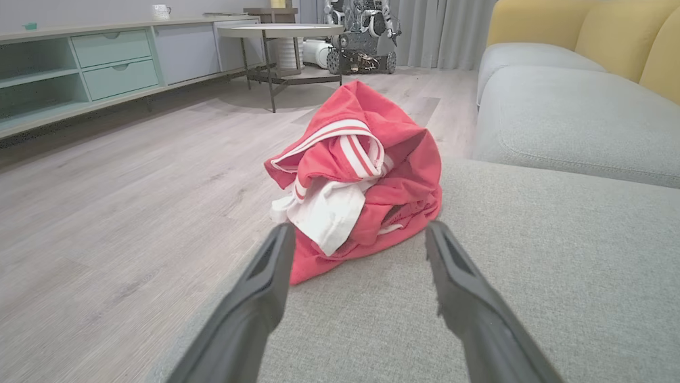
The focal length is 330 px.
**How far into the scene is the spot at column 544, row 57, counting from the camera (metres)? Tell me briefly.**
Somewhere near 1.711 m.

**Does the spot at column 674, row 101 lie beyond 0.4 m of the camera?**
Yes.

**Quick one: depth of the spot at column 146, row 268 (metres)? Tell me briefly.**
About 0.854 m.

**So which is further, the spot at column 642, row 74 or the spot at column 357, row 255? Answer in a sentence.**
The spot at column 642, row 74 is the more distant one.

